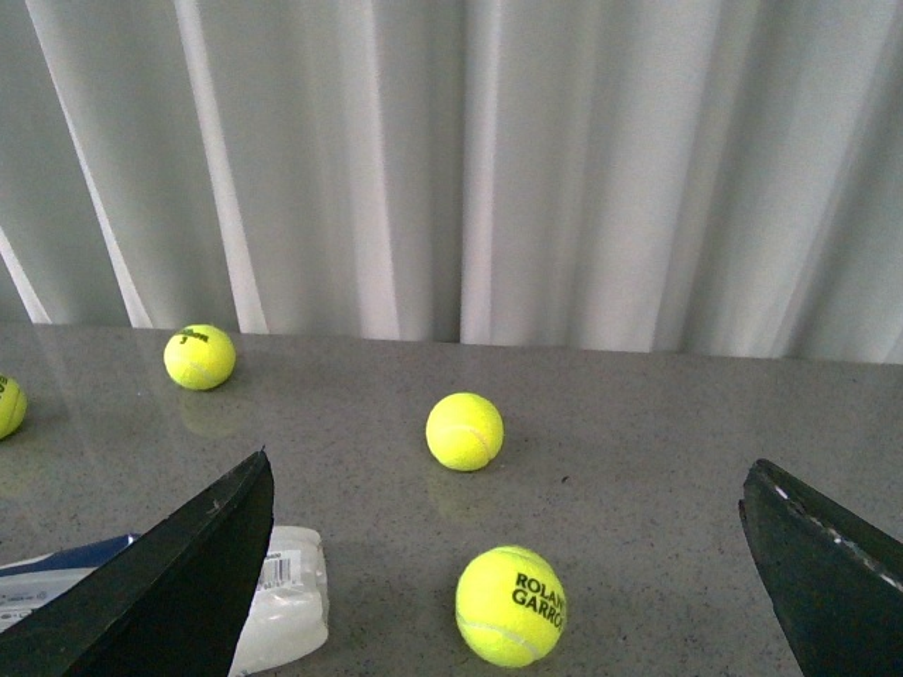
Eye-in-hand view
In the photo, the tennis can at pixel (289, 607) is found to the left of the gripper.
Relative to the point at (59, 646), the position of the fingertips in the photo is higher.
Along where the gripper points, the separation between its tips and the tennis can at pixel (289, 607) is 5.1 inches.
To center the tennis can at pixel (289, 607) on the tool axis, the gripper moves 4.1 inches left and 9.0 inches down.
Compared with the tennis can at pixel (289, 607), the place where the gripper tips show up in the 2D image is higher.
